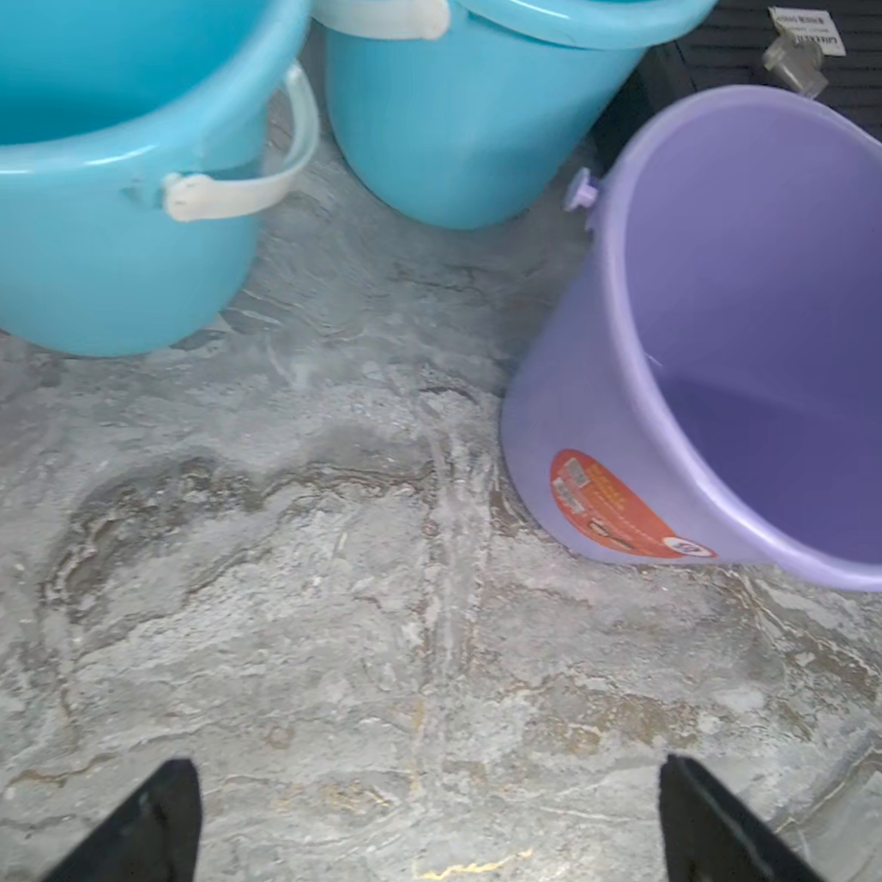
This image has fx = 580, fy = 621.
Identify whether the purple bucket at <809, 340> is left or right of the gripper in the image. right
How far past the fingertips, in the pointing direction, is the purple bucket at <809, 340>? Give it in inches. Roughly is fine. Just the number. 9
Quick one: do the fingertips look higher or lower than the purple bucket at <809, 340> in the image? lower
